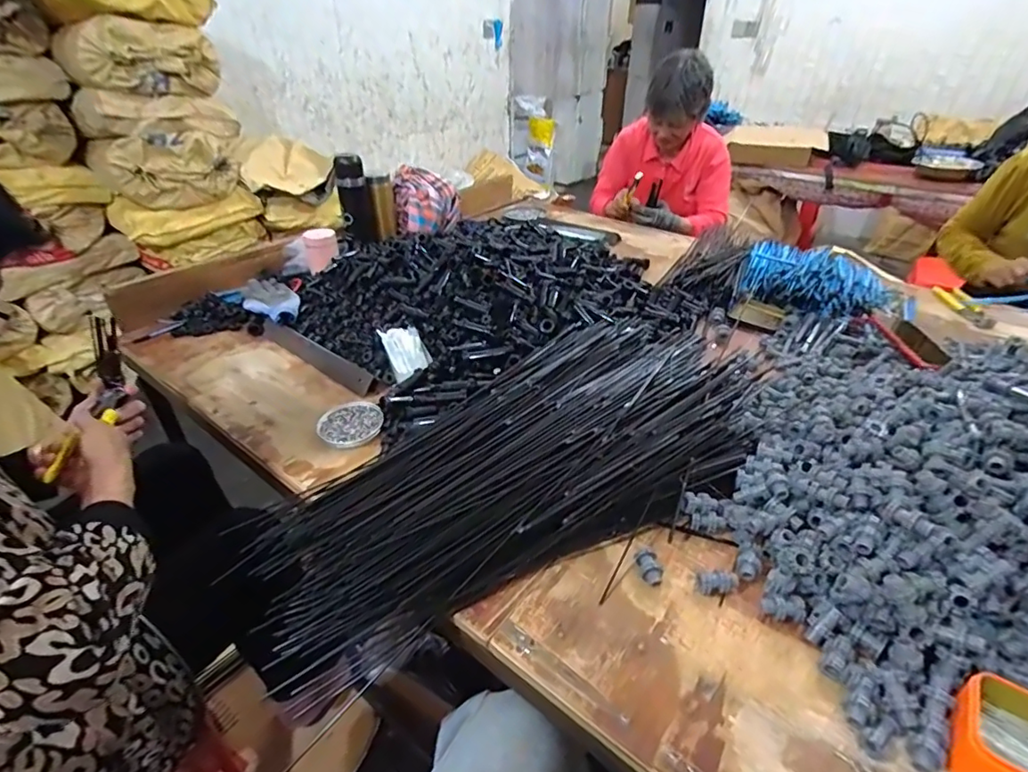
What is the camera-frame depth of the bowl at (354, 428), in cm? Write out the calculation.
Opposite edges: (316, 433), (383, 414)
Real size parallel to the image plane ≈ 10.0 cm
Size in the image = √((383 − 316)² + (433 − 414)²) = 70 px
Focal length ≈ 520 px
Distance = focal length × real size ÷ size in the image = 520 × 10.0 ÷ 70 = 74.3 cm
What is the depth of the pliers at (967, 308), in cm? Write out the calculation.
Opposite edges: (935, 286), (992, 328)
Real size parallel to the image plane ≈ 14.1 cm
Size in the image = √((992 − 935)² + (328 − 286)²) = 71 px
Distance = focal length × real size ÷ size in the image = 520 × 14.1 ÷ 71 = 103.3 cm
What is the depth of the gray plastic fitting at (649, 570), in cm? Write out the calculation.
Opposite edges: (642, 549), (657, 585)
Real size parallel to the image plane ≈ 4.1 cm
Size in the image = √((657 − 642)² + (585 − 549)²) = 39 px
Distance = focal length × real size ÷ size in the image = 520 × 4.1 ÷ 39 = 54.7 cm
